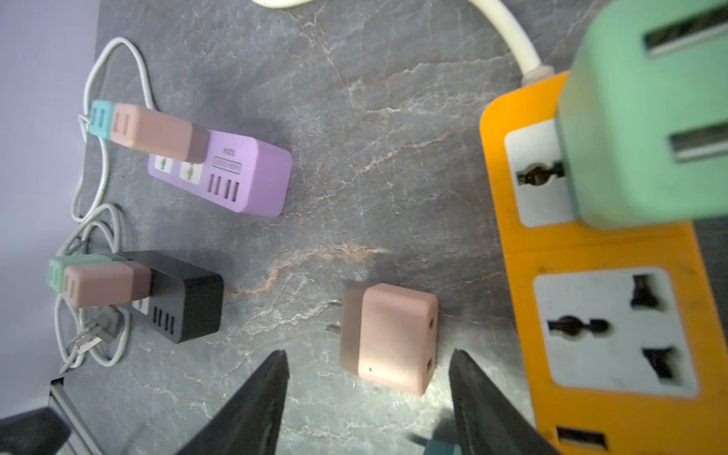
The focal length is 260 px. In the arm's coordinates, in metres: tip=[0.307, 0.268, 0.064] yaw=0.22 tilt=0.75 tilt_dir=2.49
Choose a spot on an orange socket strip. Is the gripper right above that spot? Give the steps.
Orange socket strip: pixel (643, 424)
Where the gripper would land: (394, 340)
Offset right in the picture ≈ 0.079 m
Offset up in the picture ≈ -0.008 m
Picture right, in the arm's axes = (cos(yaw), sin(yaw)) = (cos(0.22), sin(0.22)) = (0.976, 0.218)
Picture up, in the arm's axes = (-sin(yaw), cos(yaw)) = (-0.218, 0.976)
Move = offset right × picture right + offset up × picture up = 0.079 × (0.976, 0.218) + (-0.008) × (-0.218, 0.976) = (0.079, 0.009) m
Target = tip + move = (0.307, 0.268) + (0.079, 0.009) = (0.386, 0.277) m
Distance to move = √(0.079² + 0.009²) = 0.080 m
Lined up (within 0.02 m)? 0.080 ≥ 0.02, so no
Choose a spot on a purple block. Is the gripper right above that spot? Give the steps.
Purple block: pixel (241, 177)
Where the gripper would land: (394, 340)
Offset right in the picture ≈ -0.111 m
Offset up in the picture ≈ 0.083 m
Picture right, in the arm's axes = (cos(yaw), sin(yaw)) = (cos(0.22), sin(0.22)) = (0.976, 0.218)
Picture up, in the arm's axes = (-sin(yaw), cos(yaw)) = (-0.218, 0.976)
Move = offset right × picture right + offset up × picture up = -0.111 × (0.976, 0.218) + 0.083 × (-0.218, 0.976) = (-0.126, 0.057) m
Target = tip + move = (0.307, 0.268) + (-0.126, 0.057) = (0.181, 0.325) m
Distance to move = √((-0.126)² + 0.057²) = 0.138 m
Lined up (within 0.02 m)? 0.138 ≥ 0.02, so no
